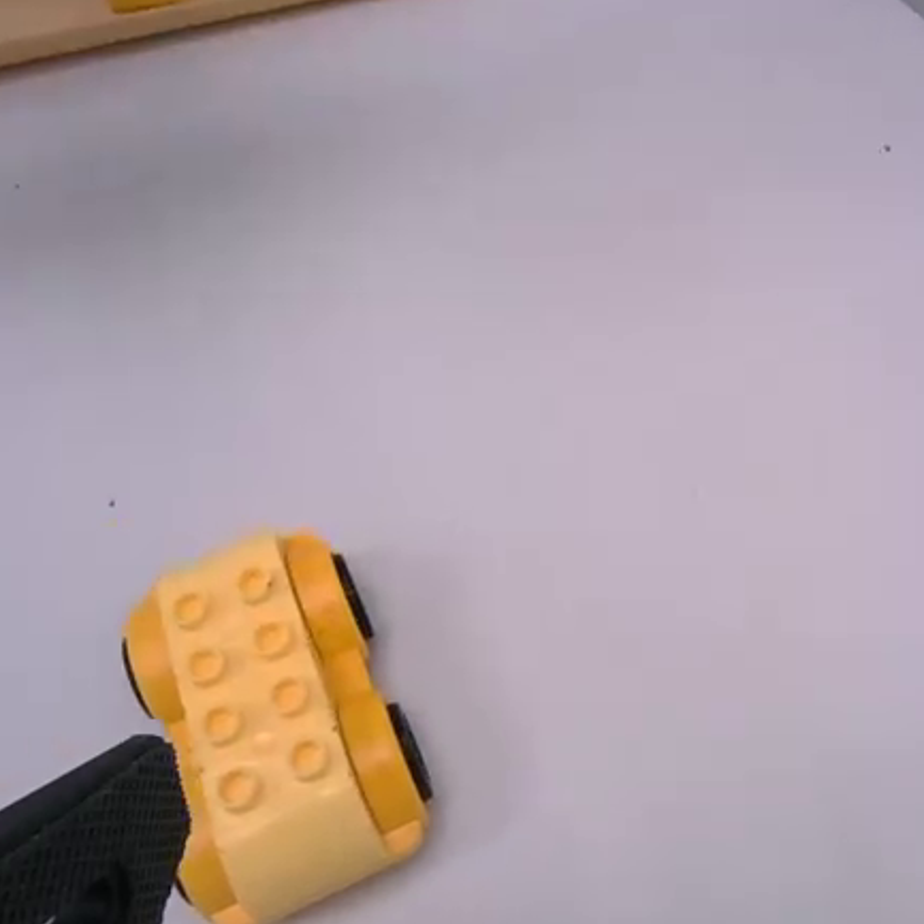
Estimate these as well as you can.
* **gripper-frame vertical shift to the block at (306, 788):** 71 mm down
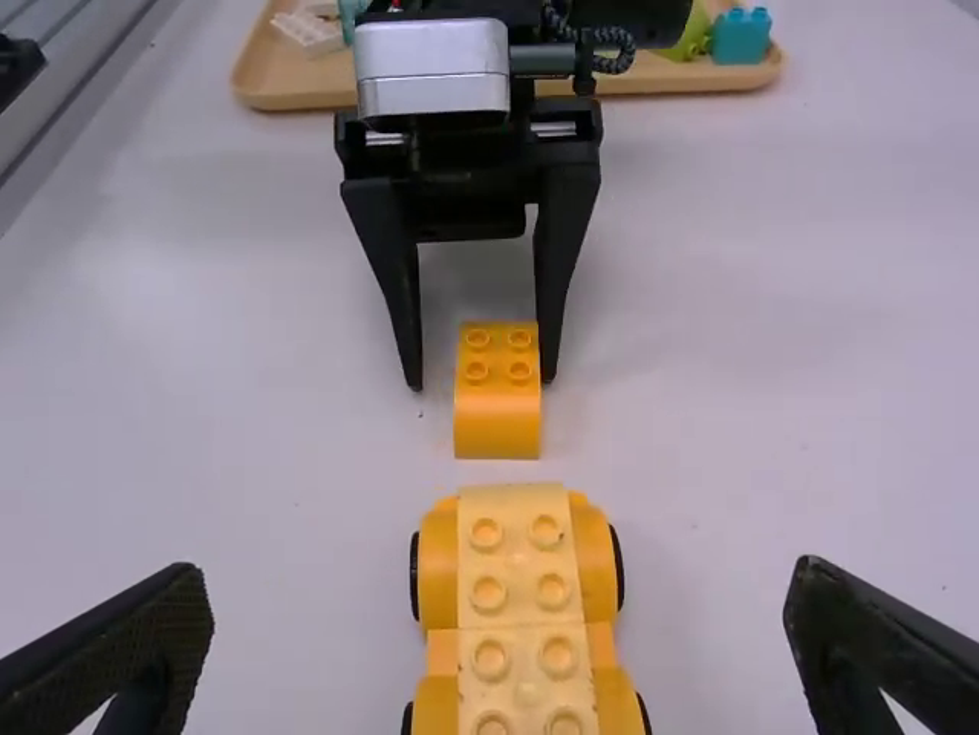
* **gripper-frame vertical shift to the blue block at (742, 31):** 106 mm up
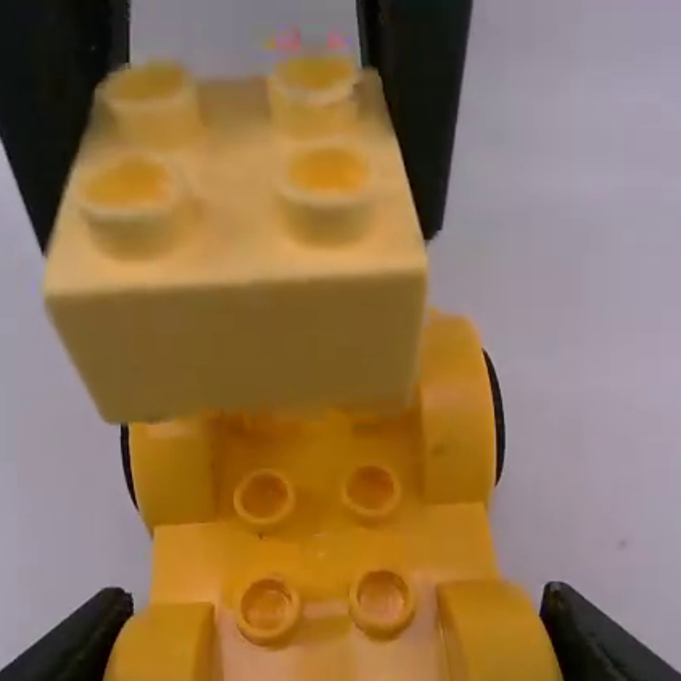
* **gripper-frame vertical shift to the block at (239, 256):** 60 mm up
